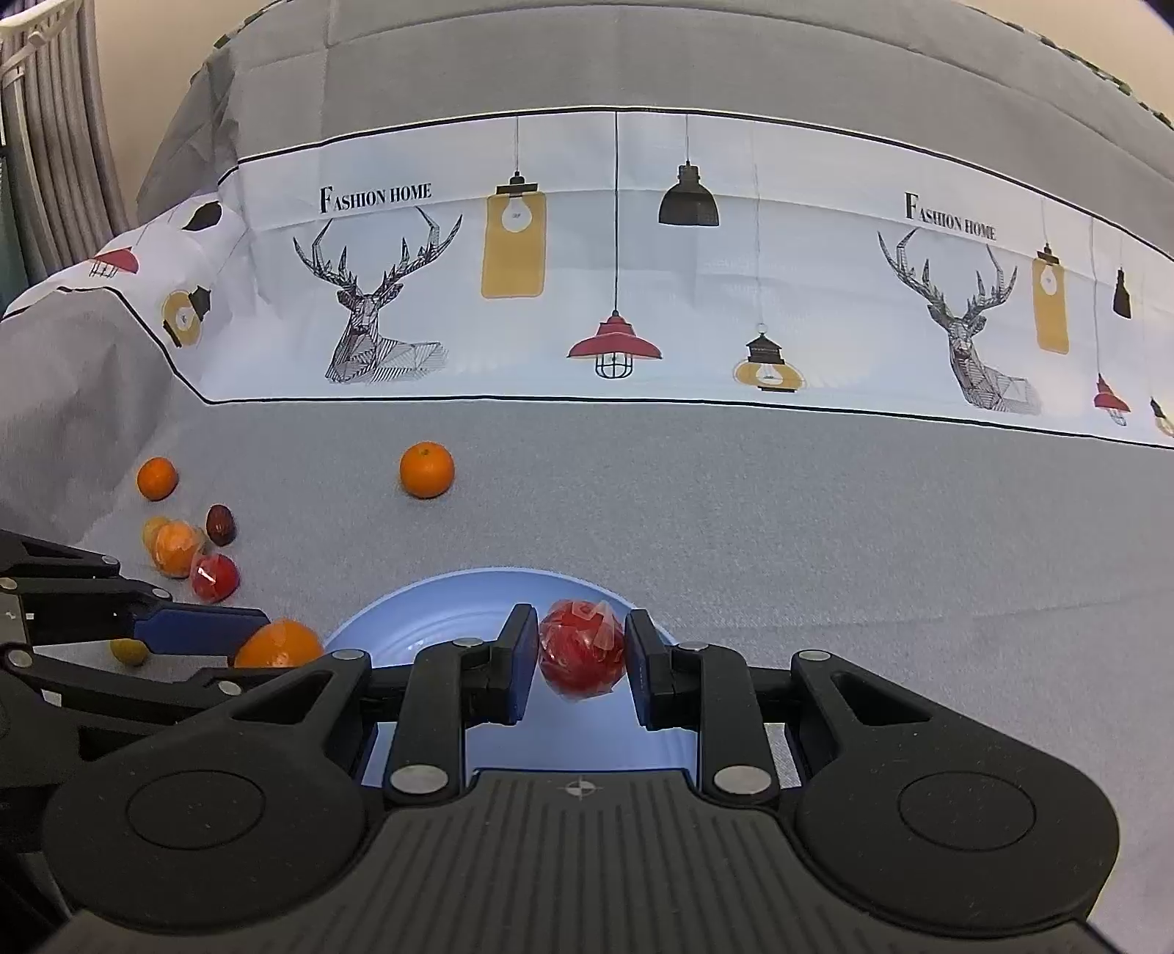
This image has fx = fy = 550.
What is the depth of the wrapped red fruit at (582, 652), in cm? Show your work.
Actual size: about 2.7 cm
Opposite edges: (582, 601), (582, 698)
Apparent size = 698 - 601 = 97 px
Depth = focal length * actual size / apparent size = 550 * 2.7 / 97 = 15.3 cm
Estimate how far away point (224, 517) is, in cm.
32.9
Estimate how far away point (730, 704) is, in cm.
7.6
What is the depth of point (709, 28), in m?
0.39
